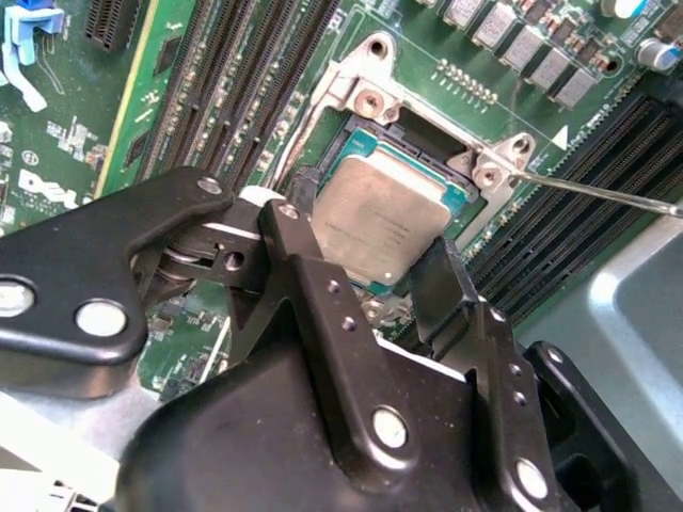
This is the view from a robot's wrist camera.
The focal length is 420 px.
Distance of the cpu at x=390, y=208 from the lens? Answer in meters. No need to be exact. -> 0.14 m.
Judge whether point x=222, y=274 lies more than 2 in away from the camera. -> Yep.
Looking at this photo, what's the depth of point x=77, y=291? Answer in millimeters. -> 60 mm.
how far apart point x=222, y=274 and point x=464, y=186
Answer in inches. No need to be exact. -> 3 in.
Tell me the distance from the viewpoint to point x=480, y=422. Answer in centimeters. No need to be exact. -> 8 cm.
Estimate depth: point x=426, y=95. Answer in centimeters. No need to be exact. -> 13 cm.
